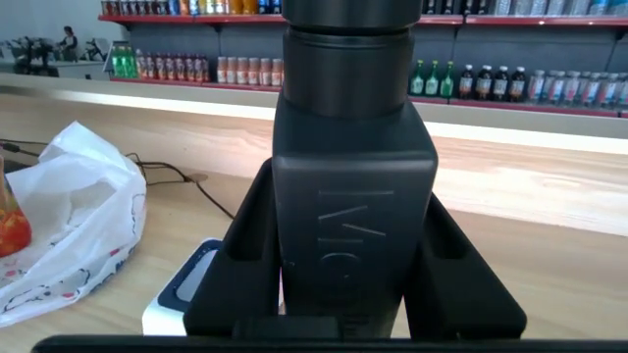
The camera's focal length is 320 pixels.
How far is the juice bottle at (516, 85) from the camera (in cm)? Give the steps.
Real size ~ 17.0 cm
Opposite edges: (515, 102), (519, 67)
Size in pixels = sqrt((519 - 515)**2 + (102 - 67)**2) = 35 px
Depth = focal length * real size / size in pixels = 320 * 17.0 / 35 = 155.4 cm
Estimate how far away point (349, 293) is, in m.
0.09
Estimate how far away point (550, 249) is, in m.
0.44
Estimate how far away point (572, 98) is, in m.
1.45
